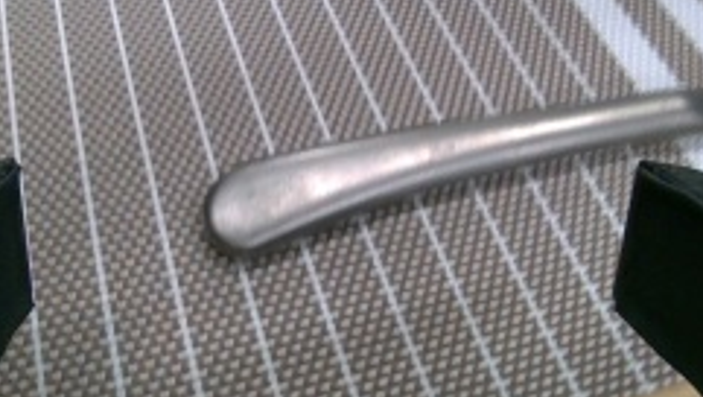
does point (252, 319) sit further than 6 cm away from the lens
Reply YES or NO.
YES

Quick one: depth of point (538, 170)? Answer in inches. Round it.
about 6 in

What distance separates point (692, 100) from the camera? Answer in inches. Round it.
about 6 in

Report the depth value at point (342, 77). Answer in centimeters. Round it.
about 14 cm

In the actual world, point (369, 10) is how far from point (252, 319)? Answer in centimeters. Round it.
about 8 cm

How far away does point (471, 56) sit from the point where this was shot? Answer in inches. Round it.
about 6 in

